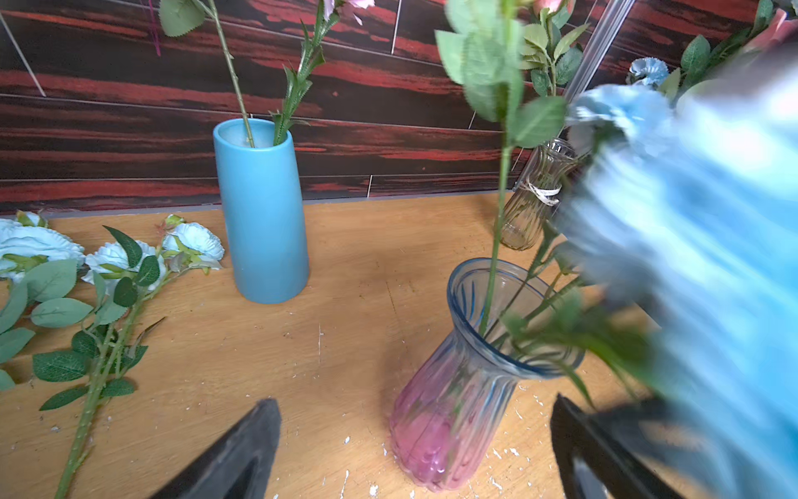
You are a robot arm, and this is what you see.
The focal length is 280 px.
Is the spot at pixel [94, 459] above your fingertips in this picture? no
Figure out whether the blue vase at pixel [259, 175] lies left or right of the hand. left
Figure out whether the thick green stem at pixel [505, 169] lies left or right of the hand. right
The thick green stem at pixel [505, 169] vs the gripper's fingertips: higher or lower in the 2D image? higher
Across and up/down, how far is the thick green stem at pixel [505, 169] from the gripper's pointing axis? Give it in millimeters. 70 millimeters right, 47 millimeters up
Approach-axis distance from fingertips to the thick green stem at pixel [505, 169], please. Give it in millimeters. 144 millimeters
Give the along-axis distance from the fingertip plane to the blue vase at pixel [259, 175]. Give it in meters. 0.224 meters
